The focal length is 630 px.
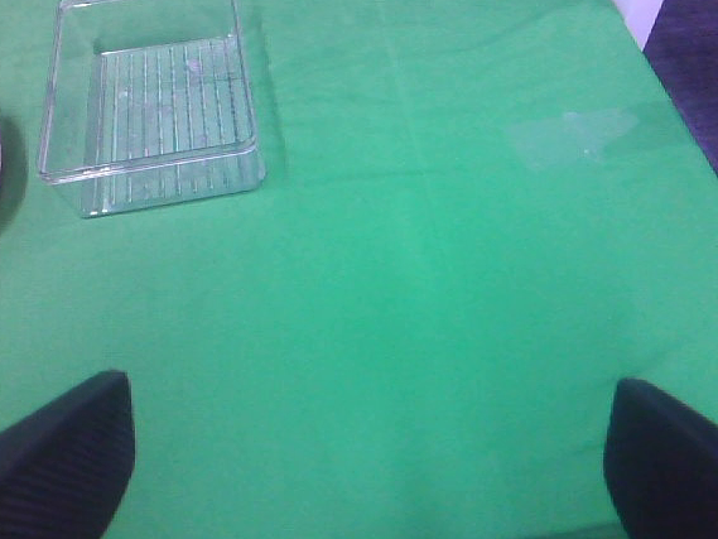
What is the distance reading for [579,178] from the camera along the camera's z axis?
426mm

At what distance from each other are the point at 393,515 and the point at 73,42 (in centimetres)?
41.7

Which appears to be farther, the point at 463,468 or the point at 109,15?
the point at 109,15

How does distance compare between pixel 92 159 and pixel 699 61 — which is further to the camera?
pixel 699 61

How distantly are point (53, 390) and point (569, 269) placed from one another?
30.5 centimetres

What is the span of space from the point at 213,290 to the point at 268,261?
0.122 ft

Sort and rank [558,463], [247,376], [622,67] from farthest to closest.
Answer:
[622,67], [247,376], [558,463]

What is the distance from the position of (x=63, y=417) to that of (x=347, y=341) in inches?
10.65

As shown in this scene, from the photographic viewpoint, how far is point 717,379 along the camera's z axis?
34.3cm

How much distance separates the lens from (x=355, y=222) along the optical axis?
1.349 feet

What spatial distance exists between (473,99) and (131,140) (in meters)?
0.254

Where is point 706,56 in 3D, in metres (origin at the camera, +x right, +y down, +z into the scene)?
(0.785, -0.483, 1.414)

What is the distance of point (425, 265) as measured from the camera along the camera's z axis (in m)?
0.391

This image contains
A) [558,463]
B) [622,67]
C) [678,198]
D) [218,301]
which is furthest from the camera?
[622,67]

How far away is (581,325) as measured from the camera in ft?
1.194

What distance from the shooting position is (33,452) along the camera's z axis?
0.088m

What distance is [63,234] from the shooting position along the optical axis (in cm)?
41.5

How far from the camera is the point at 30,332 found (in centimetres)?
37.6

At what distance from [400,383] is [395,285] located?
6.3 cm

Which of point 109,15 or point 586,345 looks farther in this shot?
point 109,15

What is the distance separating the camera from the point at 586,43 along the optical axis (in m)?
0.504

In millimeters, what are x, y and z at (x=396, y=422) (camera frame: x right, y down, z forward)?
(20, 81, 337)

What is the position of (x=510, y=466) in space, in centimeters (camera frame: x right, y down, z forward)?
(7.7, 10.0, 32.2)
